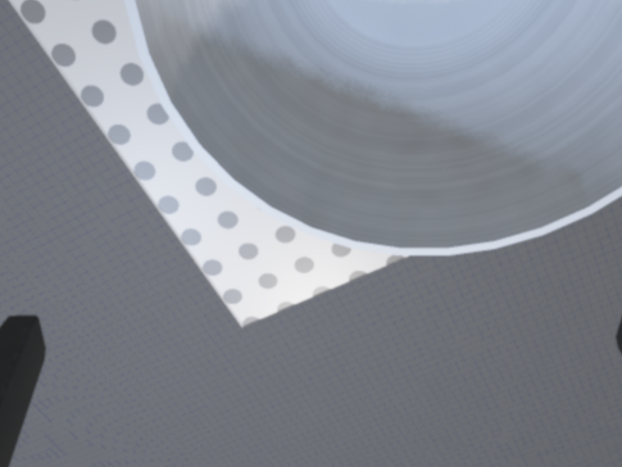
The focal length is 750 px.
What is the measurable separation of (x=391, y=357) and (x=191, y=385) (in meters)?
0.336

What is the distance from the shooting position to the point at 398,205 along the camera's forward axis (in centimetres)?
26.6

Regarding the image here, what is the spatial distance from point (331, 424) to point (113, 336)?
411 millimetres

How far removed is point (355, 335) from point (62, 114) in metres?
0.560

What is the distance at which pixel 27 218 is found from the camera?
104.6 centimetres

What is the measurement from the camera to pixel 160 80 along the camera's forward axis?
8.60 inches

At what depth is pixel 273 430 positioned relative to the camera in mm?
1302

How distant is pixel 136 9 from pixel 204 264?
141 millimetres

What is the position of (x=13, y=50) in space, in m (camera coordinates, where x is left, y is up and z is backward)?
(0.372, 0.229, -0.919)

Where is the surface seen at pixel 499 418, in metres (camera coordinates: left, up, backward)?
(-0.329, -0.325, -1.316)

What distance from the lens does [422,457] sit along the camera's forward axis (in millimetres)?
1359

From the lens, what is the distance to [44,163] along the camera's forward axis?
3.290 ft

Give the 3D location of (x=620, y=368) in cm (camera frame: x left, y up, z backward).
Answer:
(-51.3, -22.6, -126.7)

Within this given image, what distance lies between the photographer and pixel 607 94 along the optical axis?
26.0 centimetres

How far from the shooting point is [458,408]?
1.297 meters

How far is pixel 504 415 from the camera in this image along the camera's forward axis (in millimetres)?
1312
